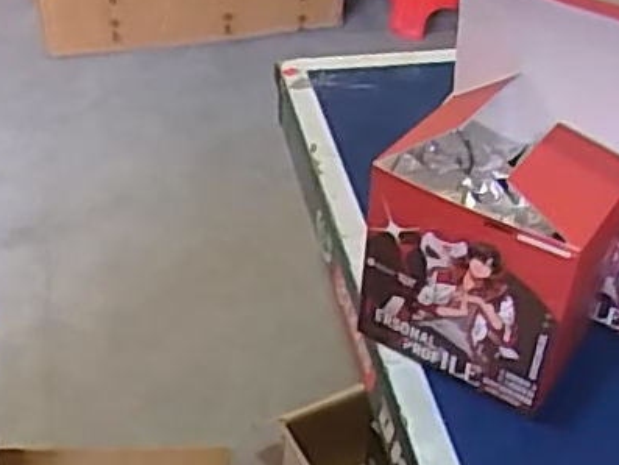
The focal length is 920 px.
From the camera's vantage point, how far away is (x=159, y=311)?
1515 mm

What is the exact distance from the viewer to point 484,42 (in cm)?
43.8

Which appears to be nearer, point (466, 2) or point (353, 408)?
point (466, 2)

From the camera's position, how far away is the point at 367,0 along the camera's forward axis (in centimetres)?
258.9

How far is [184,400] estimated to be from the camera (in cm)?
147.6

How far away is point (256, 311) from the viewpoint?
1.716m

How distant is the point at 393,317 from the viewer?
0.477 metres

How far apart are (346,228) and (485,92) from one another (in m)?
0.146

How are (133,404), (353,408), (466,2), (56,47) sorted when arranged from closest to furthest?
(466,2), (353,408), (133,404), (56,47)

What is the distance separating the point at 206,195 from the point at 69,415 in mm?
550

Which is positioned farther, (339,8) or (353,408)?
(339,8)

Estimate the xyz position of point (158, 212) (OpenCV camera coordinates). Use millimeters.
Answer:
(-295, -38, 1806)

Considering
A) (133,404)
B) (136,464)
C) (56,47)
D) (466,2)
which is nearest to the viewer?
(466,2)

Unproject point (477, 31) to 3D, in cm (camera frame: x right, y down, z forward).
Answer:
(8.0, -9.5, 43.3)

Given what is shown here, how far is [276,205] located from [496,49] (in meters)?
1.439

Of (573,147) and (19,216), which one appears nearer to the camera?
(573,147)

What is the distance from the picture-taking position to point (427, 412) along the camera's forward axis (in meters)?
0.460

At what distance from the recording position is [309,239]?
1.847 m

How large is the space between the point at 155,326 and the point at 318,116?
0.892 m

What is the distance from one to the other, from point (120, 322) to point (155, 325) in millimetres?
63

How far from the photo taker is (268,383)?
1.677m

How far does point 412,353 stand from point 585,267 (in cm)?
11.5

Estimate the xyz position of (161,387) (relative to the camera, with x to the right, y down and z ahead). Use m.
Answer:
(-0.237, 0.249, 1.487)
